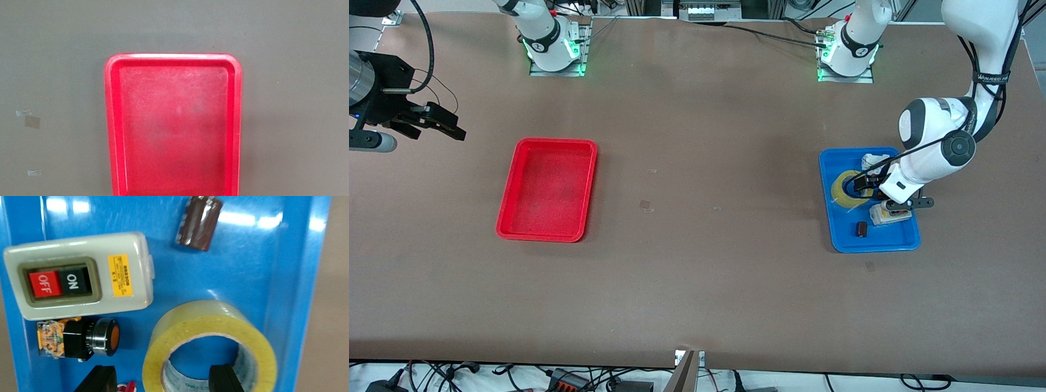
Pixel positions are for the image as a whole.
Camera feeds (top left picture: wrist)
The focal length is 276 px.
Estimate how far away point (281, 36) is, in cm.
54.4
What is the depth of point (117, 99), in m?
0.55
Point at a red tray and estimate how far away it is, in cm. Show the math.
Position in the image: (174, 133)
Endpoints: (108, 133), (240, 133)
Apparent span = 240 − 108 = 132 px
Real span ≈ 26.4 cm
Depth = focal length × real span / apparent span = 276 × 26.4 / 132 = 55.2 cm
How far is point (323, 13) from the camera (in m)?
0.54
